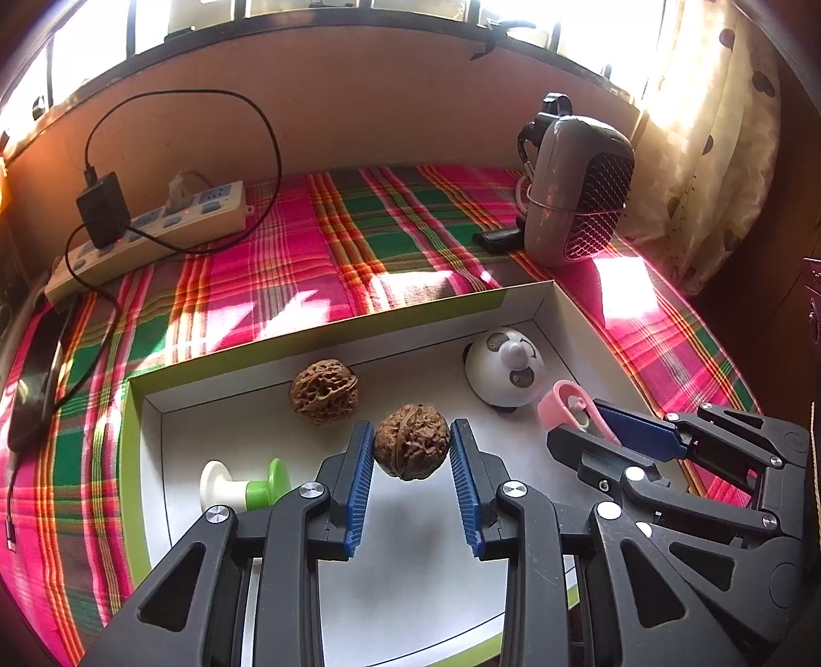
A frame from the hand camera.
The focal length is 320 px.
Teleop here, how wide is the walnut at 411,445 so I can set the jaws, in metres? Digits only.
0.029

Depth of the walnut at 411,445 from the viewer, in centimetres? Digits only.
10.4

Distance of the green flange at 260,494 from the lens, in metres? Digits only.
0.095

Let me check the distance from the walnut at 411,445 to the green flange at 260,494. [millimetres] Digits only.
58

